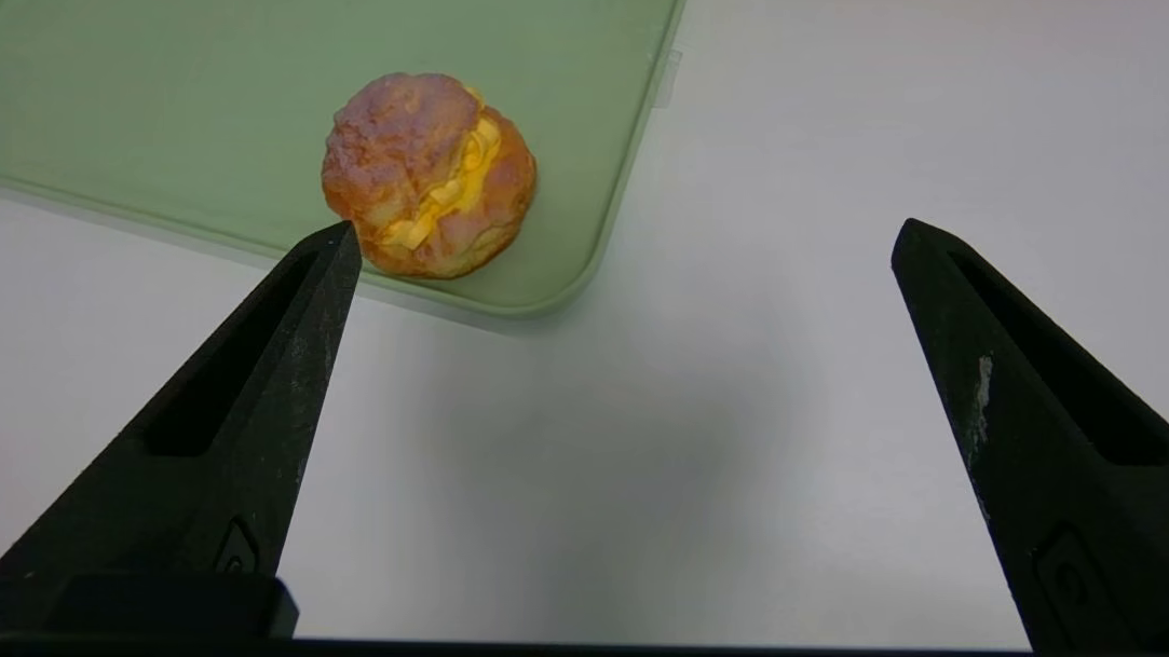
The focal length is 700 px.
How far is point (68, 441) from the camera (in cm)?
27.7
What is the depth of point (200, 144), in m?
0.323
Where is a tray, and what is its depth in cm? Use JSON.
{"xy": [195, 5], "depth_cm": 36.1}
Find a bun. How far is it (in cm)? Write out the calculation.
Position in the image: (431, 175)
Endpoints: (359, 91), (493, 257)
Size in pixels = √((493 − 359)² + (257 − 91)²) = 213 px
Actual size ≈ 7.5 cm
Depth = focal length × actual size ÷ size in pixels = 700 × 7.5 ÷ 213 = 24.6 cm
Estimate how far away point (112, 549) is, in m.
0.062
